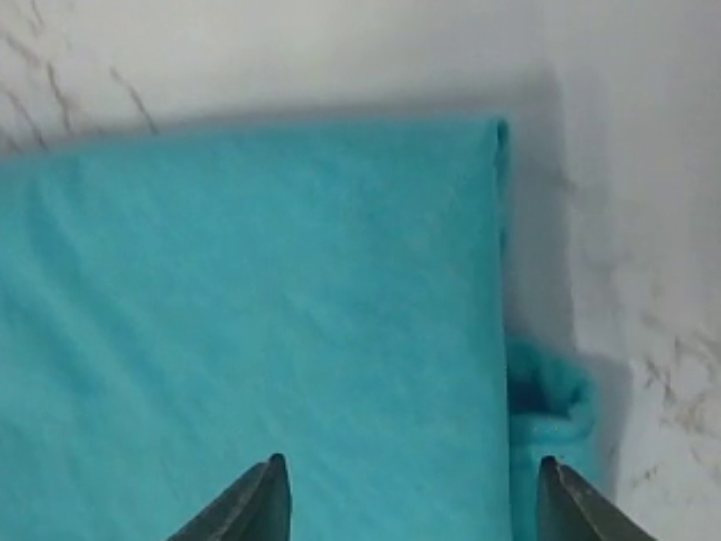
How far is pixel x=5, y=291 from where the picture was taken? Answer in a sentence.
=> In camera coordinates, pixel x=5, y=291 has a depth of 25.8 cm.
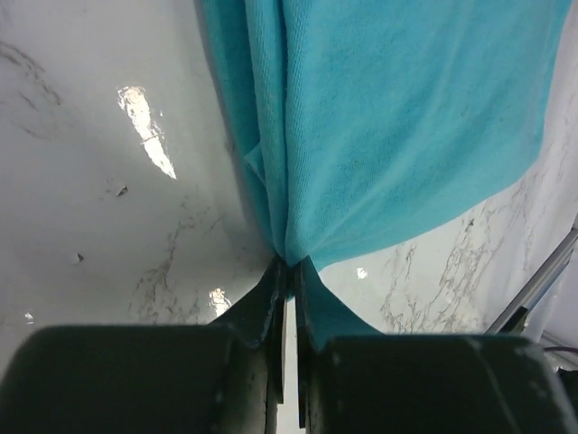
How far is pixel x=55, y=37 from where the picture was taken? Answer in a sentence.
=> In camera coordinates, pixel x=55, y=37 has a depth of 7.9 cm.
